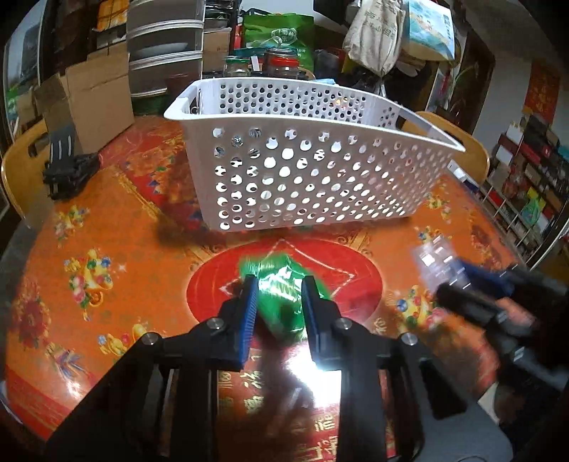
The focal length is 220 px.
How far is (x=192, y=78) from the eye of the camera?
46.9 centimetres

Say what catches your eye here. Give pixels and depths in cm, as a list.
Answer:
- red-and-orange tablecloth (106, 248): 19.0 cm

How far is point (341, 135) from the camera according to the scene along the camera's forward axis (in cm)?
14.7

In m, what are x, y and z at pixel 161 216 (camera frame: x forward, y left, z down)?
(0.237, 0.138, -0.013)

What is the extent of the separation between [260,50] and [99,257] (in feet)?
4.064

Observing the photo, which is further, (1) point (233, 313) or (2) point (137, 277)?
(2) point (137, 277)

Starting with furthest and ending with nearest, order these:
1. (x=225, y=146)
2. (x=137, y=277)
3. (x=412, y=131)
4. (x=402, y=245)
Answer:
(x=412, y=131)
(x=402, y=245)
(x=137, y=277)
(x=225, y=146)

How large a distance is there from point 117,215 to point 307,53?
1334 mm

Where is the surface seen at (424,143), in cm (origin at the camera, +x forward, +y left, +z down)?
(16.6, -14.1, -8.0)

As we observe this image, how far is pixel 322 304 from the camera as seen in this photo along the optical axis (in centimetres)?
9.6

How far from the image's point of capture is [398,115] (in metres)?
0.306

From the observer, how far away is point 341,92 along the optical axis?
0.330m

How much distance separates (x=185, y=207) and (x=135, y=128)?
41.2 cm

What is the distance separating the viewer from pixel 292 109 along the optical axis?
339 mm

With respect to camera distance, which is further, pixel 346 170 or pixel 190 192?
pixel 190 192

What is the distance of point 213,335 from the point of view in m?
0.073

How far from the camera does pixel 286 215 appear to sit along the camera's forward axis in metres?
0.213

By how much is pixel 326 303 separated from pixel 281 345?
0.083 m
